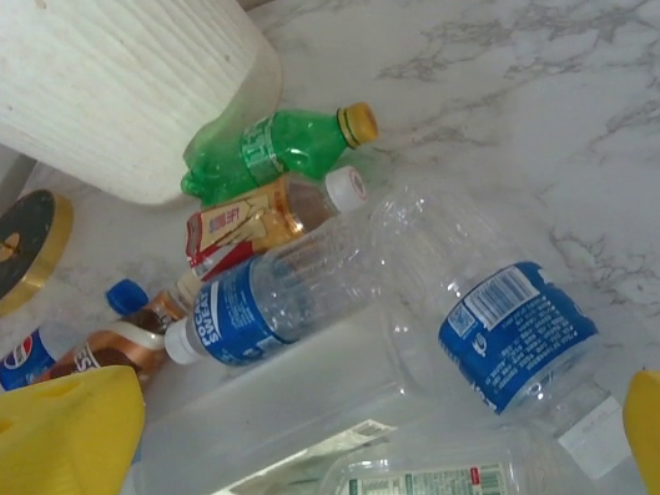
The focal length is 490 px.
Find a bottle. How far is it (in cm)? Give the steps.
Location: (303, 142)
Edge pixels: (188, 171), (376, 127)
Span in the image = √((376 − 188)² + (171 − 127)²) = 193 px
Actual span ≈ 15.4 cm
Depth = focal length × actual span / span in the image = 490 × 15.4 / 193 = 39.1 cm
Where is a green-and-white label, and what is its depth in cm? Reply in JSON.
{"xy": [473, 483], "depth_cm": 19.2}
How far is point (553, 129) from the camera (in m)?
0.319
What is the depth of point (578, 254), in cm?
27.4
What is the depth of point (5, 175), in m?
0.720
